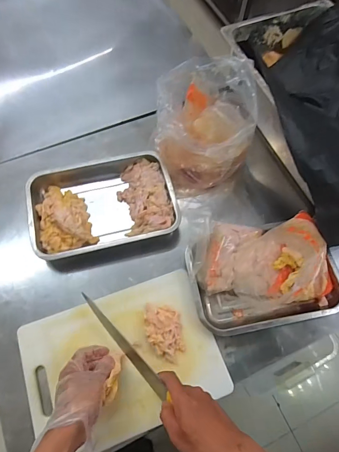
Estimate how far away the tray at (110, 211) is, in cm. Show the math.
Edges: (27, 221), (173, 187)
Real size ≈ 33.5 cm
Apparent size = √((173 - 27)² + (221 - 187)²) = 150 px
Focal length ≈ 310 px
Distance from the camera = focal length × real size / apparent size = 310 × 33.5 / 150 = 69.2 cm
